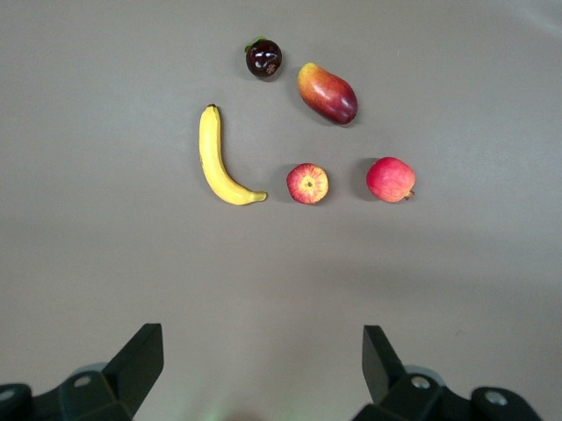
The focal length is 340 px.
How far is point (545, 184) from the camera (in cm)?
61.6
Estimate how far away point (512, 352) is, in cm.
66.3
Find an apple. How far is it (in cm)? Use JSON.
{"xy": [307, 184], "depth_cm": 56.9}
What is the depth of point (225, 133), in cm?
62.4
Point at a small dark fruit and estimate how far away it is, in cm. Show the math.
Location: (264, 58)
Edge pixels: (245, 59), (282, 56)
Size in pixels = √((282 - 245)² + (59 - 56)²) = 37 px
True size ≈ 6.2 cm
Depth = focal length × true size / size in pixels = 340 × 6.2 / 37 = 57.0 cm
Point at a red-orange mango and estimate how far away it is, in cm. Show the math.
Location: (327, 93)
Edge pixels: (297, 74), (356, 113)
Size in pixels = √((356 - 297)² + (113 - 74)²) = 71 px
True size ≈ 12.0 cm
Depth = focal length × true size / size in pixels = 340 × 12.0 / 71 = 57.5 cm
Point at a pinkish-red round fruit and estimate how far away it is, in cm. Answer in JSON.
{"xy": [391, 179], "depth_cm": 55.5}
